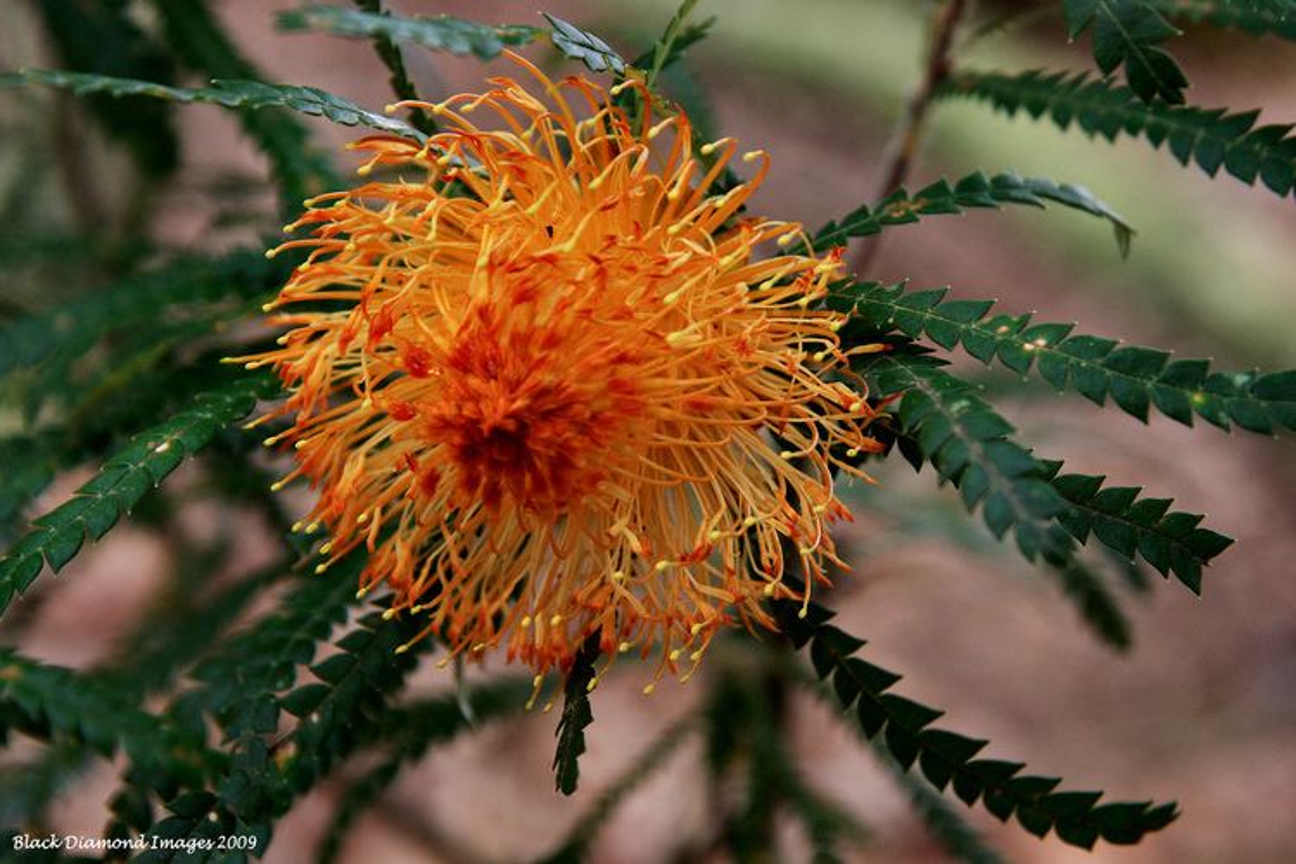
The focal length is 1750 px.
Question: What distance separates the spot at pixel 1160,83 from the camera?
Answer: about 14.7cm

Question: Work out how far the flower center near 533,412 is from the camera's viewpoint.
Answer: about 14.2cm

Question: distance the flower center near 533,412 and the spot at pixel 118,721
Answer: about 5.1cm

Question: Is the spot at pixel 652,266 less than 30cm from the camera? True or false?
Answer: true

